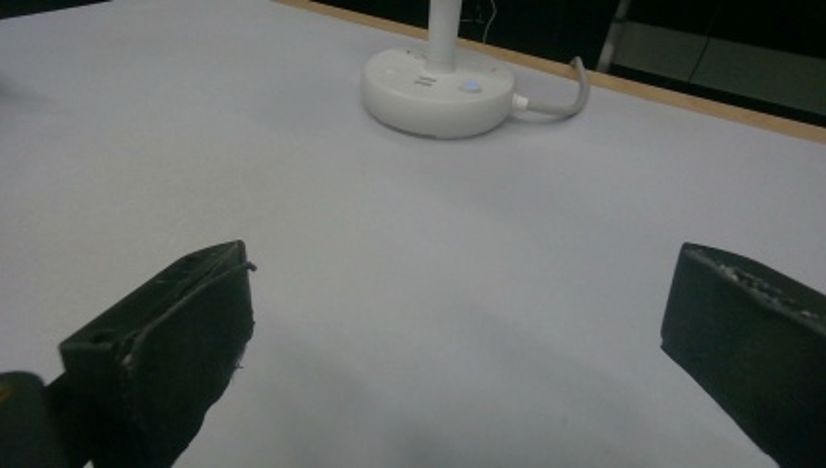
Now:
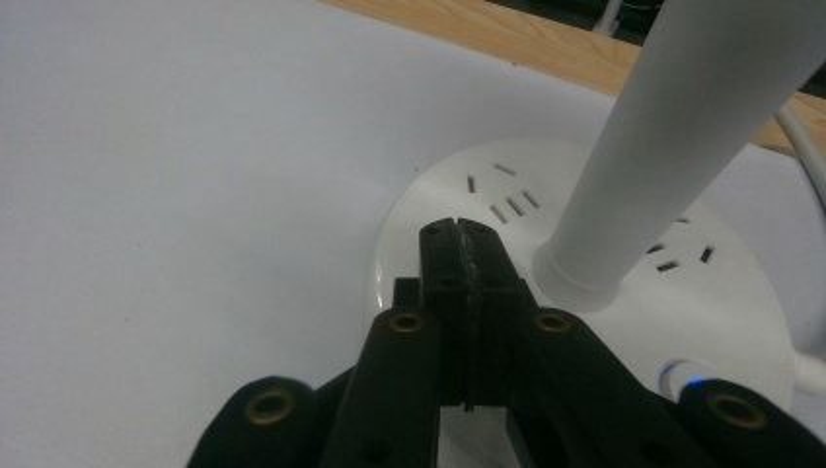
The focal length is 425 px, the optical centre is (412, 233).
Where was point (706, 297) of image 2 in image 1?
[486, 75]
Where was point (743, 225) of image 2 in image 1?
[541, 95]
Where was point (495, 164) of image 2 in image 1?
[419, 49]
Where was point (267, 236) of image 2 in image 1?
[322, 82]
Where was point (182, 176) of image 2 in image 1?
[285, 66]
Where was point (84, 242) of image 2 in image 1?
[244, 78]
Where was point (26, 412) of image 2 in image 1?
[228, 109]
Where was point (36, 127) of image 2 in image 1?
[219, 50]
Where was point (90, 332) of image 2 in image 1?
[249, 96]
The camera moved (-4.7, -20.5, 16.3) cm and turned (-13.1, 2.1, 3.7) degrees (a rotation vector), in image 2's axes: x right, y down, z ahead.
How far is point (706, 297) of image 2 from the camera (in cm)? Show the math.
In image 1: (486, 75)
Lens distortion: small
With the camera's turn undone = (486, 75) rotated by (13.1, -2.1, -3.7) degrees = (463, -52)
Shift in y = -52 - 297 = -349 px
Pixels from centre = -52 - 233 = -285 px
Depth = (focal length * move down - pixels from centre * move ahead) / shift = (425 * (-20.5) - (-285) * 16.3) / (-349) = (-8712.5 - (-4645.5)) / (-349) = -4067 / (-349) = 11.7 cm
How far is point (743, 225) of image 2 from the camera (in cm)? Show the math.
In image 1: (541, 95)
Lens distortion: small
With the camera's turn undone = (541, 95) rotated by (13.1, -2.1, -3.7) degrees = (524, -30)
Shift in y = -30 - 225 = -255 px
Pixels from centre = -30 - 233 = -263 px
Depth = (focal length * move down - pixels from centre * move ahead) / shift = (425 * (-20.5) - (-263) * 16.3) / (-255) = (-8712.5 - (-4286.9)) / (-255) = -4425.6 / (-255) = 17.4 cm
